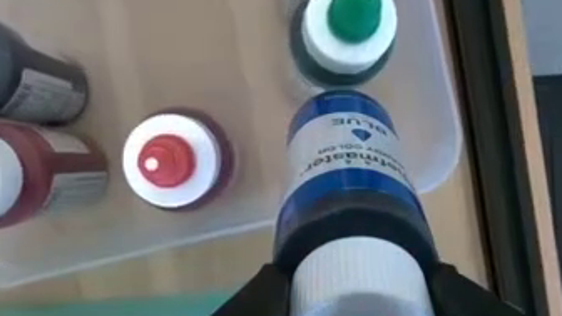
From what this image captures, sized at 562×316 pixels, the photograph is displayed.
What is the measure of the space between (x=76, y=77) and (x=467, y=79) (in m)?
0.17

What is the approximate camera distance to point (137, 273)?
10.03 inches

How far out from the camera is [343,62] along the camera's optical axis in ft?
0.53

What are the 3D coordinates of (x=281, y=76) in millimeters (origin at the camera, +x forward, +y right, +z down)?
(257, 1, -38)

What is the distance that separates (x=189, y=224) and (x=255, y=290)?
0.17 m

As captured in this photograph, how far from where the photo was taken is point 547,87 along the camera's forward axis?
600mm

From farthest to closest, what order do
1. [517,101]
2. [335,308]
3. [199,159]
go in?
[517,101] → [199,159] → [335,308]

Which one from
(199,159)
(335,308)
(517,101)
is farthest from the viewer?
(517,101)

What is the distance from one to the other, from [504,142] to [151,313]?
7.12 inches

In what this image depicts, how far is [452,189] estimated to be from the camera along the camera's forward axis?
0.842 feet

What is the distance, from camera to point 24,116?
0.656 ft

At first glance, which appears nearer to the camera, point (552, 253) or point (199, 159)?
point (199, 159)

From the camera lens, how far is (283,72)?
256mm

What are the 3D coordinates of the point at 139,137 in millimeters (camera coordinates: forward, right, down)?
(161, -41, -6)

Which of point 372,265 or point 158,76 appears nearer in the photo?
point 372,265

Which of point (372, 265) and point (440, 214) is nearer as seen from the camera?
point (372, 265)

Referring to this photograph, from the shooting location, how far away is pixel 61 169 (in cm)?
19.1

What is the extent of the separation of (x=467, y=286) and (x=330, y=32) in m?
0.09

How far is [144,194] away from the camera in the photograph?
0.521ft

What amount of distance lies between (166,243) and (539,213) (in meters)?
0.17

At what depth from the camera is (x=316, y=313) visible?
0.09 meters

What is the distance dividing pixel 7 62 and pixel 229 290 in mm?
136

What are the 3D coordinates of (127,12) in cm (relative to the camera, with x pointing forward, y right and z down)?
(25.5, -6.9, -6.6)
